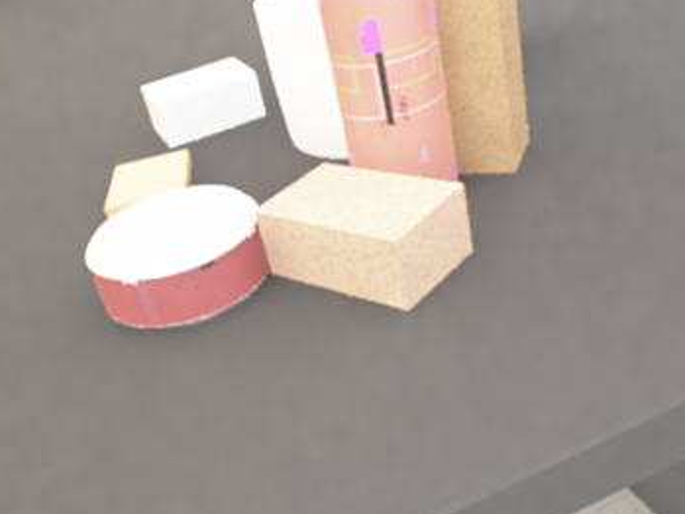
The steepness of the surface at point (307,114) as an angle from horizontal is 87 degrees.
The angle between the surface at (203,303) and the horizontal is 89 degrees.
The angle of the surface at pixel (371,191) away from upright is 90 degrees.
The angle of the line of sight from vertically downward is 61 degrees.
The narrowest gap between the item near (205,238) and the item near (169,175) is 5.9 cm.
